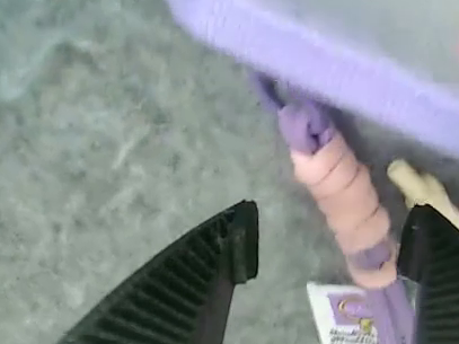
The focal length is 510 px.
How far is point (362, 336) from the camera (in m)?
0.170
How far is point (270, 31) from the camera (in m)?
0.089
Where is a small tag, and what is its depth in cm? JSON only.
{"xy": [340, 307], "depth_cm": 16.4}
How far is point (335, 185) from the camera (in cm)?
13.2
